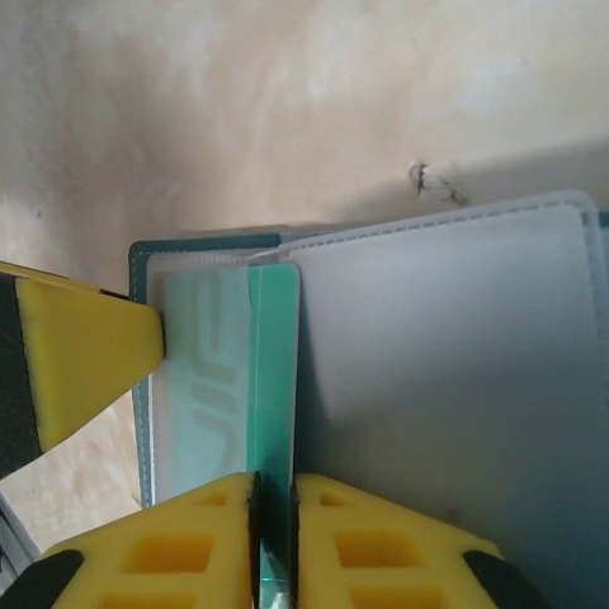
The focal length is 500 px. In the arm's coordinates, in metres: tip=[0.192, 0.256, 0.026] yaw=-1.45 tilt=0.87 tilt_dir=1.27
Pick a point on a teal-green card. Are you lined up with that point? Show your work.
Teal-green card: pixel (273, 368)
Spot straight below the gripper: (276, 498)
Error right in the picture ≈ -0.001 m
Error up in the picture ≈ 0.024 m
Picture right, in the arm's axes = (cos(yaw), sin(yaw)) = (cos(-1.45), sin(-1.45)) = (0.121, -0.993)
Picture up, in the arm's axes = (-sin(yaw), cos(yaw)) = (0.993, 0.121)
Move = error right × picture right + error up × picture up = -0.001 × (0.121, -0.993) + 0.024 × (0.993, 0.121) = (0.024, 0.004) m
Goal = tip + move = (0.192, 0.256) + (0.024, 0.004) = (0.216, 0.260) m
Distance to move = √(0.024² + 0.004²) = 0.024 m
Lined up (within 0.02 m)? 0.024 ≥ 0.02, so no
